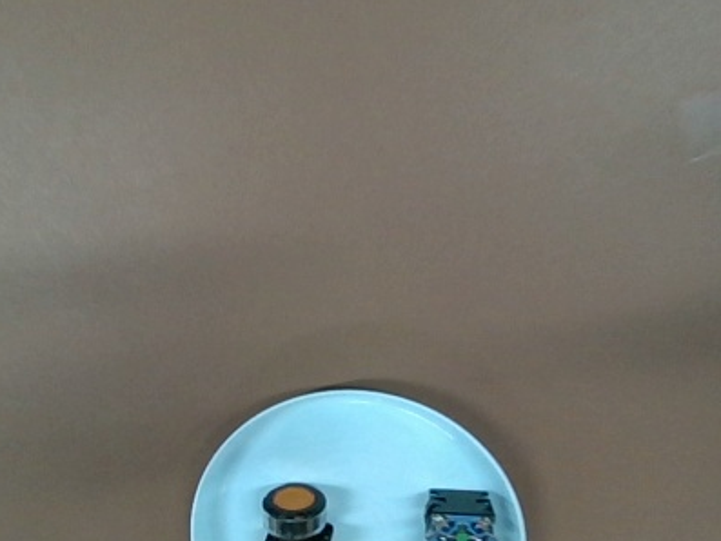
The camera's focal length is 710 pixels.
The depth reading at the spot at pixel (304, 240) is 0.37 metres.
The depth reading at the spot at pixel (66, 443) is 0.39 metres.
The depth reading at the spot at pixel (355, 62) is 0.35 metres.
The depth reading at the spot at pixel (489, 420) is 0.37 metres.
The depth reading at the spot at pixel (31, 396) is 0.39 metres.
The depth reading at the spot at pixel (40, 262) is 0.38 metres.
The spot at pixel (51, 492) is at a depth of 0.40 metres.
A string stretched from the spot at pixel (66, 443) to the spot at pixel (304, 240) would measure 0.19 metres.
